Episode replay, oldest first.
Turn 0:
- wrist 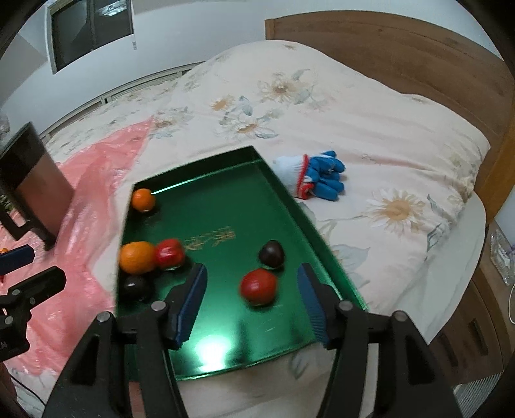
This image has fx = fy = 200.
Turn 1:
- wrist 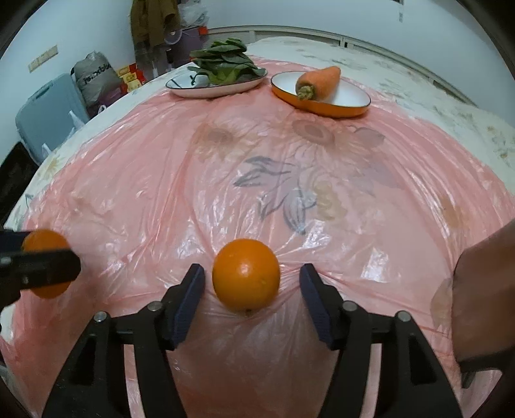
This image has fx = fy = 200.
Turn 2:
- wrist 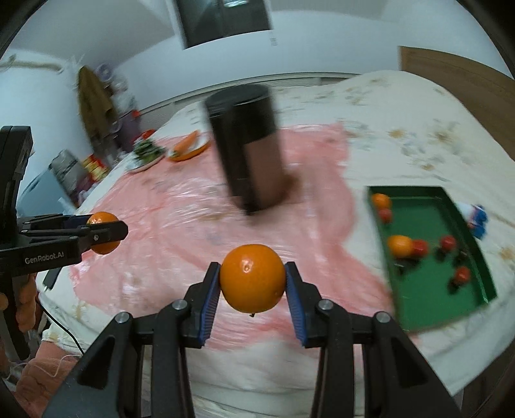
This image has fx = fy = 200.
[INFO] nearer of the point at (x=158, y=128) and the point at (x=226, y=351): point at (x=226, y=351)
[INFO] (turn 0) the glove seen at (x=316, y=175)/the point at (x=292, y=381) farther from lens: glove seen at (x=316, y=175)
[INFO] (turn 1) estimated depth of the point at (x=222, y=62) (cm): 25.4
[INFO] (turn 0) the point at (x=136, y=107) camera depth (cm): 74.7
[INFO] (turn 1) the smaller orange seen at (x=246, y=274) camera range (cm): 9.6
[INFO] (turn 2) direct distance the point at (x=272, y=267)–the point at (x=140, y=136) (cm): 244.6
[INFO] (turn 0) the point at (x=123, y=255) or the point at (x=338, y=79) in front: point at (x=123, y=255)
